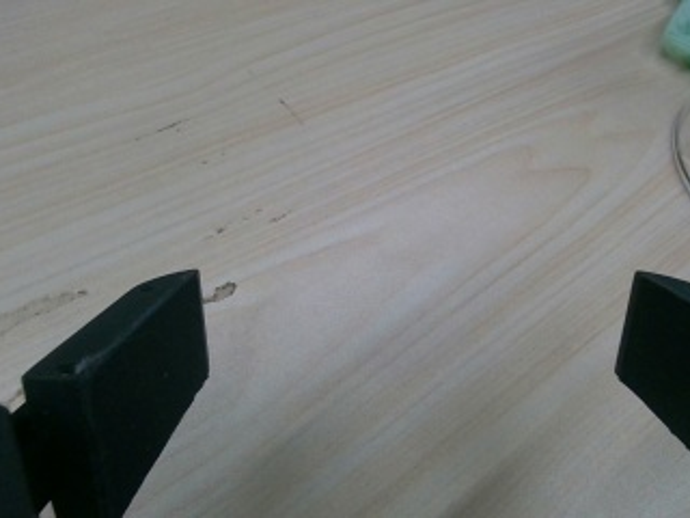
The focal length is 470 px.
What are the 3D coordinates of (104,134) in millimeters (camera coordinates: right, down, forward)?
(-95, -49, 190)

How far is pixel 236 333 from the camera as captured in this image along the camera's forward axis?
5.48 inches

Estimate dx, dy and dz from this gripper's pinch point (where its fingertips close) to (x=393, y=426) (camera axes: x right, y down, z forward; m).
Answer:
(-0.003, 0.037, 0.010)

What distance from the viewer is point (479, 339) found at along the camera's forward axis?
0.14 meters

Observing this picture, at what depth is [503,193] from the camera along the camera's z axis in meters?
0.17

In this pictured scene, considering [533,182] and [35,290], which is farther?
[533,182]

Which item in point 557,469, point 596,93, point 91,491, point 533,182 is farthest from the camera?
point 596,93

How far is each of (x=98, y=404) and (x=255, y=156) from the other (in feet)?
0.43

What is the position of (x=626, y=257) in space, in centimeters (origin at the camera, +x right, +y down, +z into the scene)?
(9.5, 0.0, 15.2)

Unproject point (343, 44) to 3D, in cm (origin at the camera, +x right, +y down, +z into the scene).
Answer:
(0.0, -10.4, 22.6)

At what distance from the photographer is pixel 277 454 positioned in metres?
0.12

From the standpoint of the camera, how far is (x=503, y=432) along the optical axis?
0.397 feet

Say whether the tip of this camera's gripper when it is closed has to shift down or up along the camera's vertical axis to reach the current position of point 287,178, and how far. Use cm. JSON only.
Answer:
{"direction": "up", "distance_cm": 3.7}

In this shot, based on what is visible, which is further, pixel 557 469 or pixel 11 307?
pixel 11 307

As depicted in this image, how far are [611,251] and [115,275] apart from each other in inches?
6.42

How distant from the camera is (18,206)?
0.555 ft

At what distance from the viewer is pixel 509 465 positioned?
11.6cm

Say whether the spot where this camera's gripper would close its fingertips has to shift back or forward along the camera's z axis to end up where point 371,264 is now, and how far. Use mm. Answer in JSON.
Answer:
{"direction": "forward", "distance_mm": 39}

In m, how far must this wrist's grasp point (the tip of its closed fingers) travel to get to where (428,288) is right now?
0.04

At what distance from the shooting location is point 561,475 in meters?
0.11

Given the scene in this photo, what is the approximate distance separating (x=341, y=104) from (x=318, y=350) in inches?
4.42

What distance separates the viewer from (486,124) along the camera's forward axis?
19.2 cm

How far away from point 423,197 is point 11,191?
148 millimetres

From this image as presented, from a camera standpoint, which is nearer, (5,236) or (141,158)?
(5,236)

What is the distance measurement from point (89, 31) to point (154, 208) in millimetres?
128

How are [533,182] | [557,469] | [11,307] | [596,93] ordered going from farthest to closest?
[596,93], [533,182], [11,307], [557,469]

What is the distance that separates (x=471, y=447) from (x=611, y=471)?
1.40 inches
